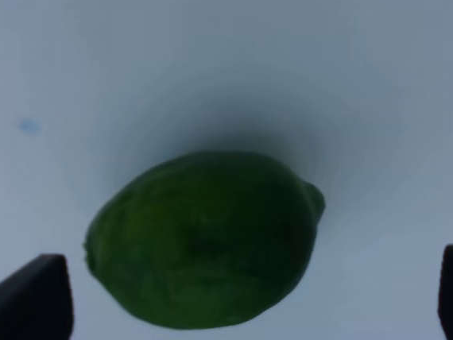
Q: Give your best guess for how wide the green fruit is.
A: about 8.1 cm
